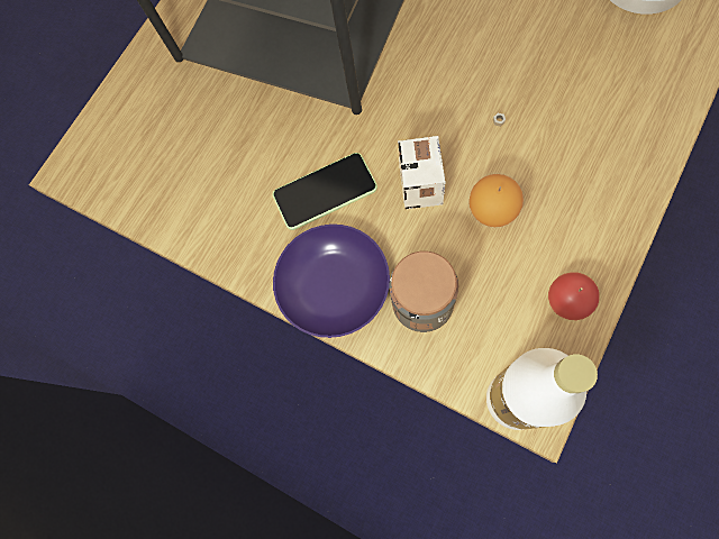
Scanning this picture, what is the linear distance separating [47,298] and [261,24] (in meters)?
1.061

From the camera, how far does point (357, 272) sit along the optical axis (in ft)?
2.674

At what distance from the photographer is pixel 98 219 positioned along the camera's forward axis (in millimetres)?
881

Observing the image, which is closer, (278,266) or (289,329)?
(278,266)

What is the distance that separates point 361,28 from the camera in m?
0.927

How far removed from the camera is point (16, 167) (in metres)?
1.721

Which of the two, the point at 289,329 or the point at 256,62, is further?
the point at 289,329

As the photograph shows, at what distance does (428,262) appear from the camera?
2.290 ft

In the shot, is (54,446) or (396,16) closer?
(54,446)

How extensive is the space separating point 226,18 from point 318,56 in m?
0.176

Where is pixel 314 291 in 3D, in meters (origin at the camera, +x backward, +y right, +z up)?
(-0.813, -0.064, -0.031)

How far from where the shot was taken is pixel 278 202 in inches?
33.55

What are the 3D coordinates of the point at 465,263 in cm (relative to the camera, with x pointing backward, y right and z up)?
(-80.8, 14.8, 0.9)

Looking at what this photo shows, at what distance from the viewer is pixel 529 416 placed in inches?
22.05

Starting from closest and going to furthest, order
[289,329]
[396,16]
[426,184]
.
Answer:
1. [426,184]
2. [396,16]
3. [289,329]

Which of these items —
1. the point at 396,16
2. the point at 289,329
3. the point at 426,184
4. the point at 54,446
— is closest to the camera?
the point at 426,184

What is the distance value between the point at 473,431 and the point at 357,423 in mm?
278

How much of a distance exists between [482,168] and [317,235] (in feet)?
0.850

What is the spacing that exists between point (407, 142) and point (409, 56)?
0.207 m

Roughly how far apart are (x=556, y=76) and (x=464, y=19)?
174 millimetres

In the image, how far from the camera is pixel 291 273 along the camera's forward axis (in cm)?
81.4

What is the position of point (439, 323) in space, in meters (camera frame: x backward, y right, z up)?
(-0.751, 0.104, -0.070)

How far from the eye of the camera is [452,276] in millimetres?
690
